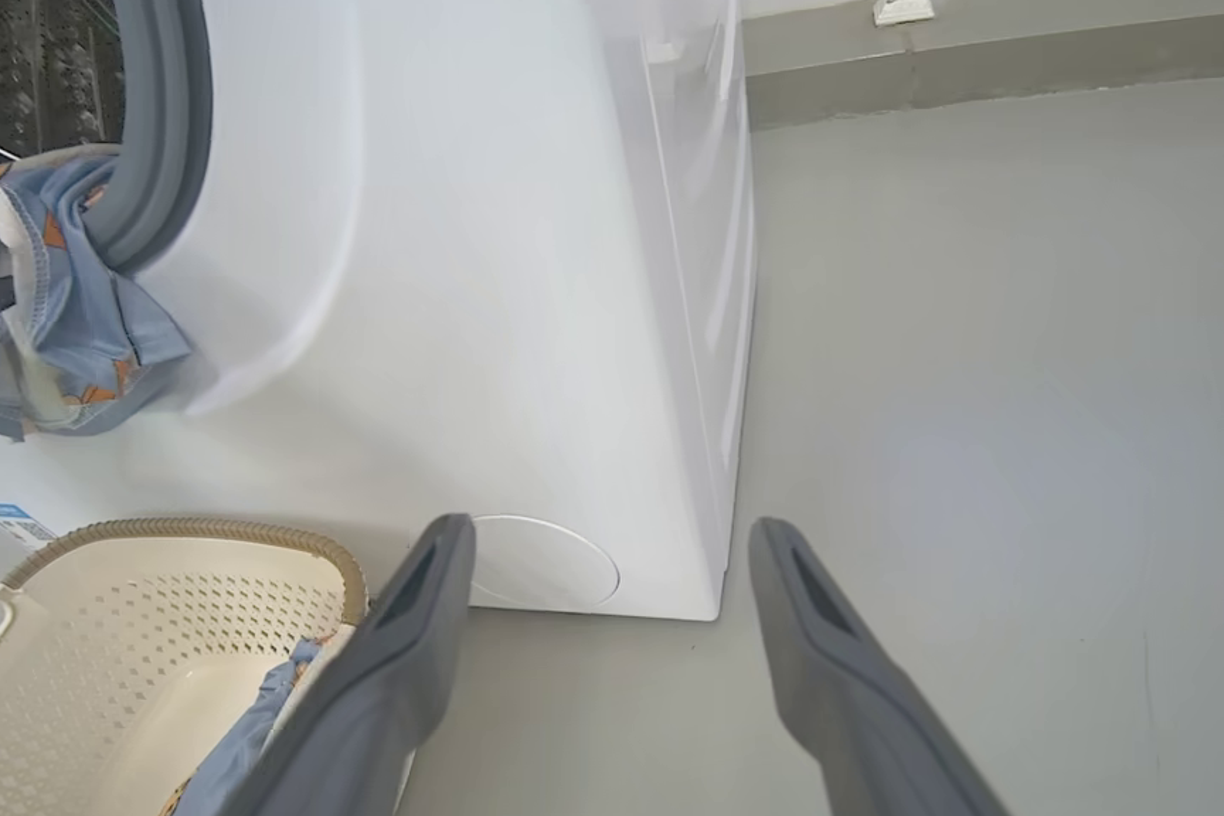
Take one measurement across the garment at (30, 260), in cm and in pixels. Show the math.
Actual size ≈ 13.2 cm
Opposite edges: (6, 165), (75, 434)
Size in the image = sqrt((75 - 6)^2 + (434 - 165)^2) = 278 px
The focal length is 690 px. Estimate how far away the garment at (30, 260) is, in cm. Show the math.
Distance = focal length * actual size / size in the image = 690 * 13.2 / 278 = 32.8 cm
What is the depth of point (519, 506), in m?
0.374
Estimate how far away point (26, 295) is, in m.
0.301
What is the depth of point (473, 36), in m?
0.200
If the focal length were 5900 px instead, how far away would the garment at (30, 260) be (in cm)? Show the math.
Distance = focal length * actual size / size in the image = 5900 * 13.2 / 278 = 280.1 cm
